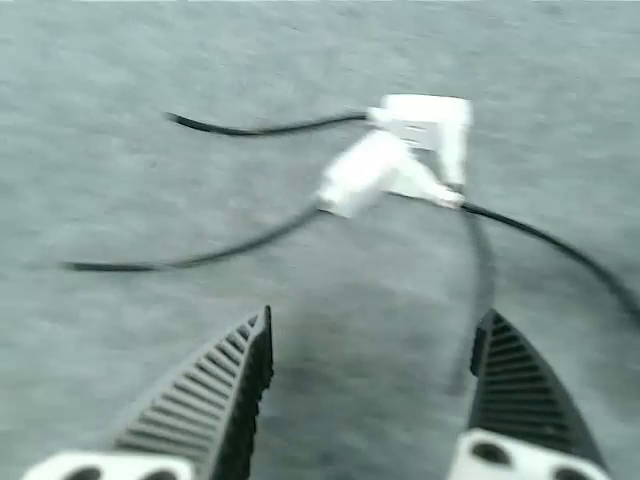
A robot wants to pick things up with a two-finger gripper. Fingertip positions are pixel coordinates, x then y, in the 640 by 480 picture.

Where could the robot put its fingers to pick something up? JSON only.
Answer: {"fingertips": [[336, 143], [372, 243]]}

